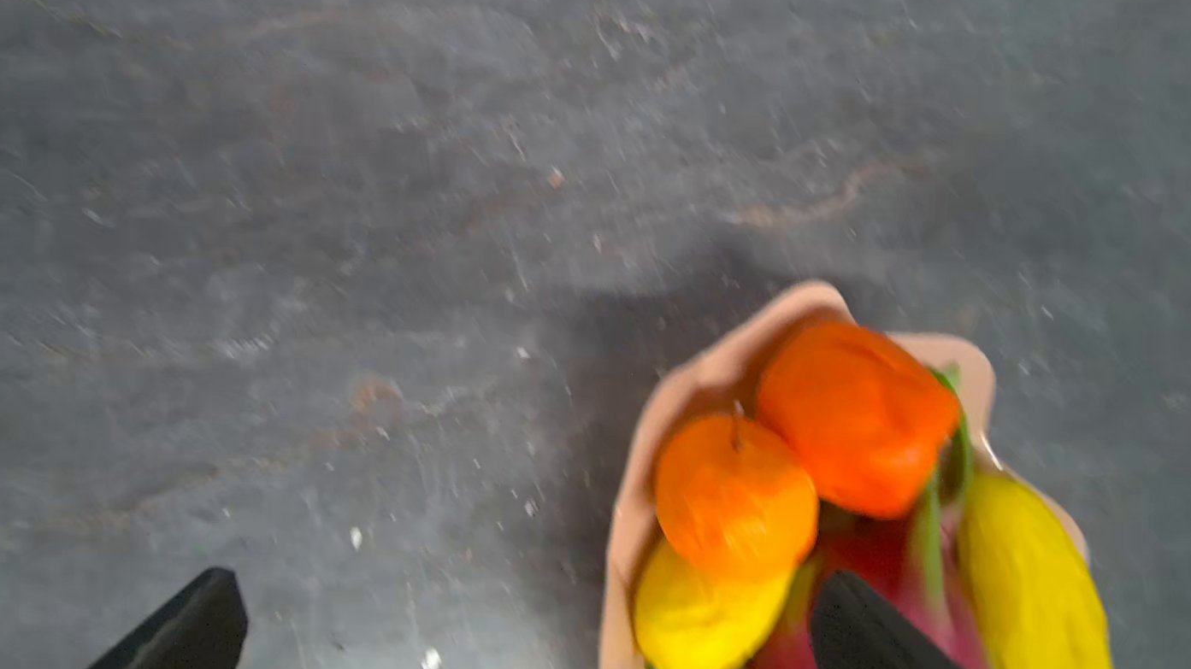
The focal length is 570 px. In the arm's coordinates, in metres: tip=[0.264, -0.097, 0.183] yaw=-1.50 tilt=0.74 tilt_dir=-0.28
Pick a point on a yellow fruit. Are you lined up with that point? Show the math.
Yellow fruit: at (704, 619)
Where the gripper would land if lowered vertically: (395, 487)
Gap right in the image ≈ 0.113 m
Gap up in the image ≈ -0.044 m
Image right, in the arm's axes = (cos(yaw), sin(yaw)) = (cos(-1.50), sin(-1.50)) = (0.071, -0.997)
Image up, in the arm's axes = (-sin(yaw), cos(yaw)) = (0.997, 0.071)
Move = gap right · image right + gap up · image up = 0.113 · (0.071, -0.997) + (-0.044) · (0.997, 0.071) = (-0.036, -0.116) m
Goal = tip + move = (0.264, -0.097) + (-0.036, -0.116) = (0.228, -0.213) m
Length of the move = √((-0.036)² + (-0.116)²) = 0.121 m
Lined up (within 0.02 m)? 0.121 ≥ 0.02, so no
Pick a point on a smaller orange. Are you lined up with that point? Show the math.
Smaller orange: at (738, 504)
Where the gripper would land if lowered vertically: (395, 487)
Gap right in the image ≈ 0.121 m
Gap up in the image ≈ -0.003 m
Image right, in the arm's axes = (cos(yaw), sin(yaw)) = (cos(-1.50), sin(-1.50)) = (0.071, -0.997)
Image up, in the arm's axes = (-sin(yaw), cos(yaw)) = (0.997, 0.071)
Move = gap right · image right + gap up · image up = 0.121 · (0.071, -0.997) + (-0.003) · (0.997, 0.071) = (0.006, -0.121) m
Goal = tip + move = (0.264, -0.097) + (0.006, -0.121) = (0.270, -0.218) m
Length of the move = √(0.006² + (-0.121)²) = 0.121 m
Lined up (within 0.02 m)? 0.121 ≥ 0.02, so no
